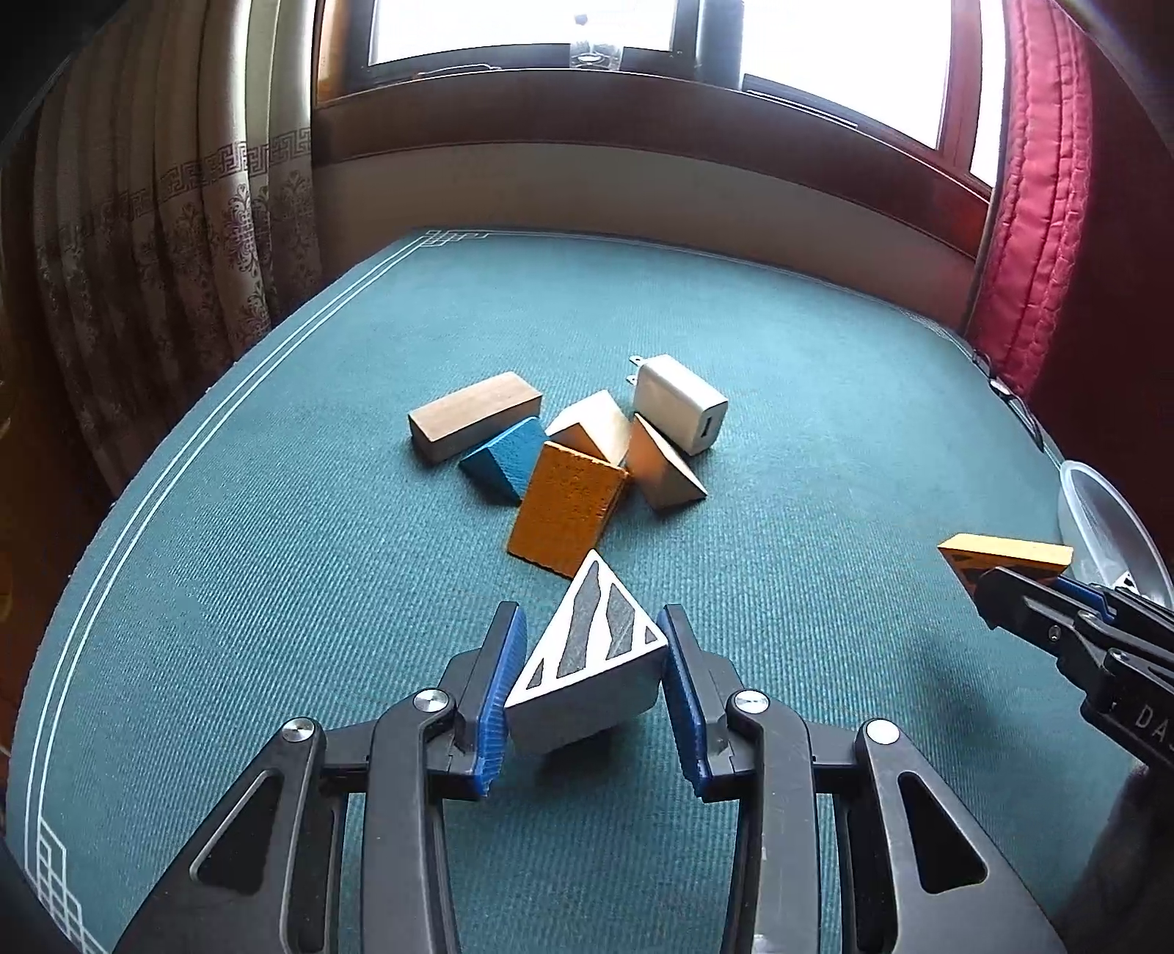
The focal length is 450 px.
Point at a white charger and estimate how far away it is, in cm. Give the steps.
Pixel: (679, 402)
Opposite edges: (632, 363), (717, 435)
Size in the image = sqrt((717 - 632)^2 + (435 - 363)^2) = 111 px
True size ≈ 5.4 cm
Distance from the camera = focal length * true size / size in the image = 450 * 5.4 / 111 = 21.9 cm
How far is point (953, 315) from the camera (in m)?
0.49
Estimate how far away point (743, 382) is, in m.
0.27
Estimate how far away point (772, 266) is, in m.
0.48
